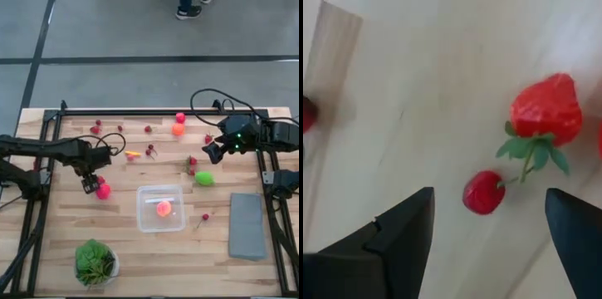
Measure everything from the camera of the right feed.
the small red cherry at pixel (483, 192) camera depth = 14 cm
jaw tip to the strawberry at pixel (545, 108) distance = 4 cm
